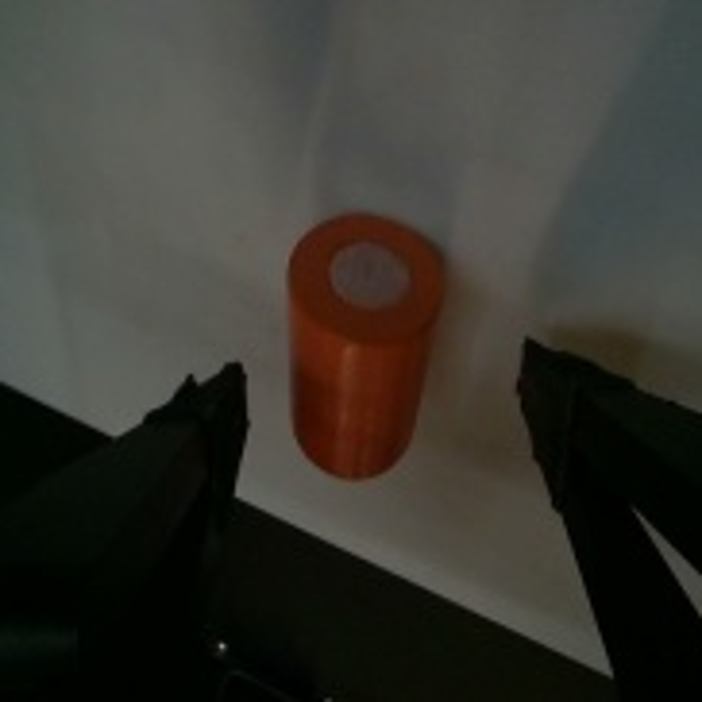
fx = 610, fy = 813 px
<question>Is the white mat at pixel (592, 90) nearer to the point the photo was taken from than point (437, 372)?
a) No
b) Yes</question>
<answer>b</answer>
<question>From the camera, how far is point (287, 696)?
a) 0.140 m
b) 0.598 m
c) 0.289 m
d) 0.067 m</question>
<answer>c</answer>
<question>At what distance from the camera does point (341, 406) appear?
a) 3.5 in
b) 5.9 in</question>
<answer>b</answer>
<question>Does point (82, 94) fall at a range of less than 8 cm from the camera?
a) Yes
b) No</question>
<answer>b</answer>
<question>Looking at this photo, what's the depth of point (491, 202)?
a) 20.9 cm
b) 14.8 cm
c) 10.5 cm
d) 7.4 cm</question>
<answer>b</answer>
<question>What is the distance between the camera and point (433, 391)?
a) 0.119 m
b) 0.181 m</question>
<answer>b</answer>
